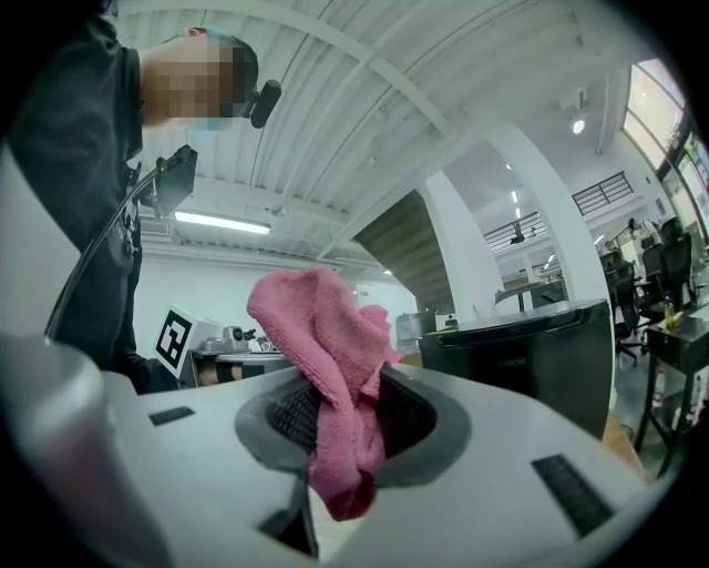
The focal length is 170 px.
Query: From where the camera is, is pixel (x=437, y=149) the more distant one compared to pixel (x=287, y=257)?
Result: No
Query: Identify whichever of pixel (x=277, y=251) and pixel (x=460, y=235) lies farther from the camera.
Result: Pixel (x=277, y=251)
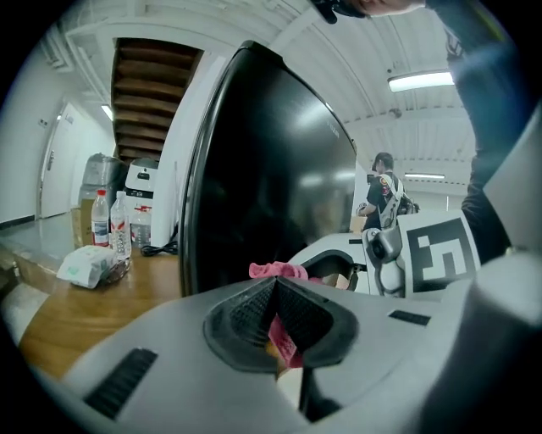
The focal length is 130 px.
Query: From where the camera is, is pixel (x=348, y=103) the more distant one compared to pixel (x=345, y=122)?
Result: No
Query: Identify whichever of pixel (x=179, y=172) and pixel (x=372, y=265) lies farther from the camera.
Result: Pixel (x=179, y=172)
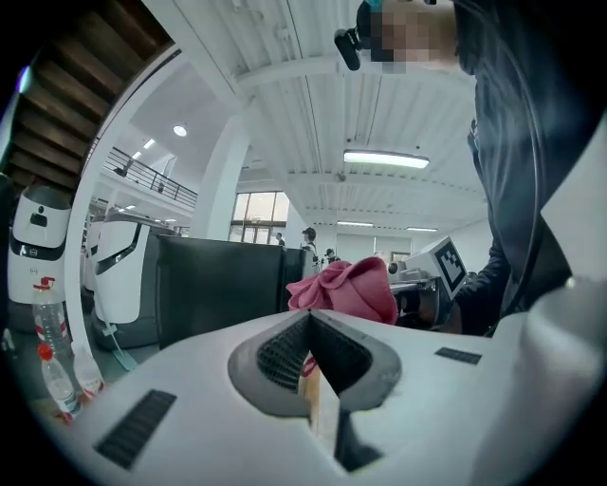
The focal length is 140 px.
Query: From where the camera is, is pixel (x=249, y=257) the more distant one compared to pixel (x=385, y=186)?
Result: No
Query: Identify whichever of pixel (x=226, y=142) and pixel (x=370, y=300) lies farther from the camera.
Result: Pixel (x=226, y=142)
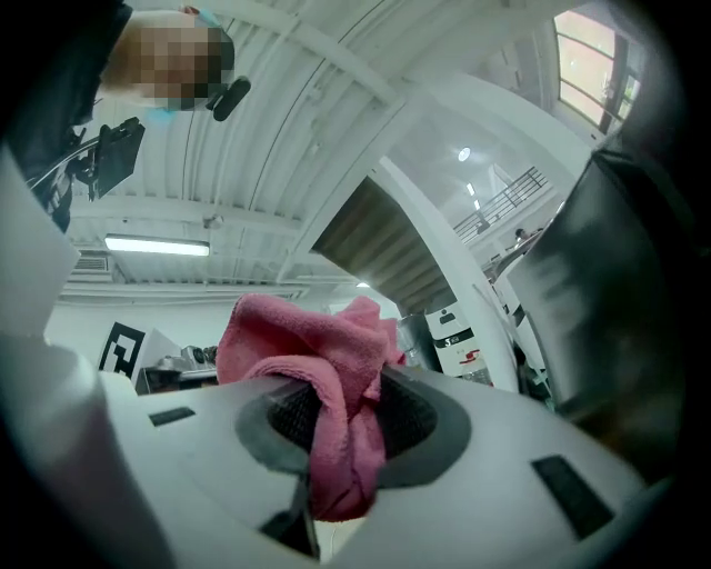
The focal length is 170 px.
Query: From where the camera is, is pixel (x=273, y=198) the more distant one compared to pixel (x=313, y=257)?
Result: No
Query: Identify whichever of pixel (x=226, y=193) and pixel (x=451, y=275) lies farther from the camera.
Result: Pixel (x=226, y=193)
